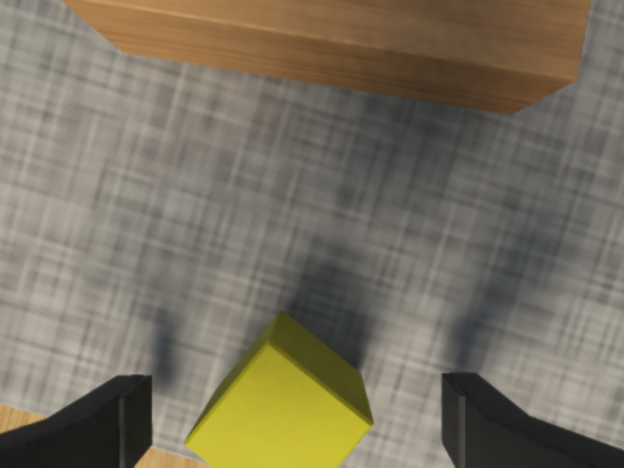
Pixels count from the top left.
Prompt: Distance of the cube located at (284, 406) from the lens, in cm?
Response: ~10.6 centimeters

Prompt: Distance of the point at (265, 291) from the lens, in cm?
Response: ~14.1 centimeters

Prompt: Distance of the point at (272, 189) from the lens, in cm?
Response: ~14.0 centimeters

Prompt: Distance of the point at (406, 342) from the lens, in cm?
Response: ~14.1 centimeters

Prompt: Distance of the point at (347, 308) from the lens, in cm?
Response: ~14.1 centimeters

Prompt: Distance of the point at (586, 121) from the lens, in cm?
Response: ~13.7 centimeters

